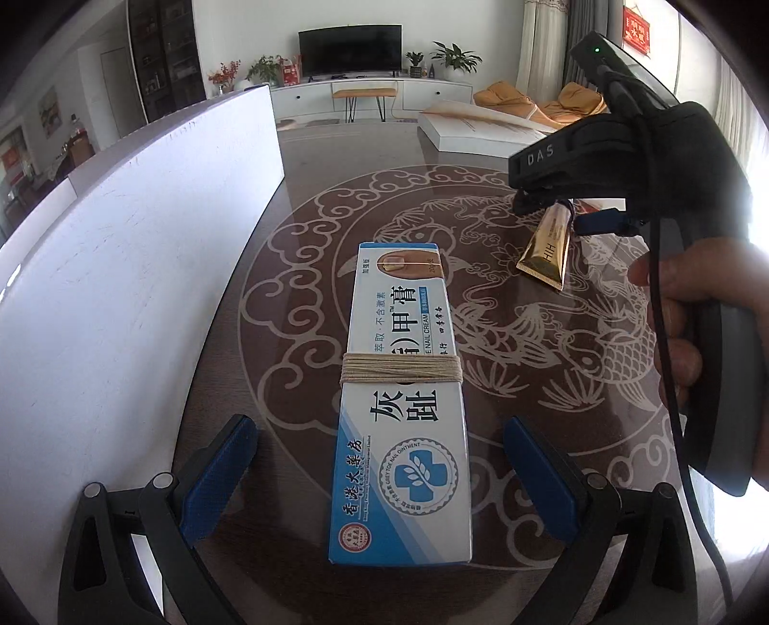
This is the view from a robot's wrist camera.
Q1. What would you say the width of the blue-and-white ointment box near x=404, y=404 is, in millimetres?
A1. Around 41 mm.

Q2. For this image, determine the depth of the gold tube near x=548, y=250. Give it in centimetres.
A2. Around 17.2 cm.

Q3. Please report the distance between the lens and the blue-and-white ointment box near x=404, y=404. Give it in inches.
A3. Around 3.8 in.

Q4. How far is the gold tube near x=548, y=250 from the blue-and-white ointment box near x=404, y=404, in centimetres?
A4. Around 15.5 cm.

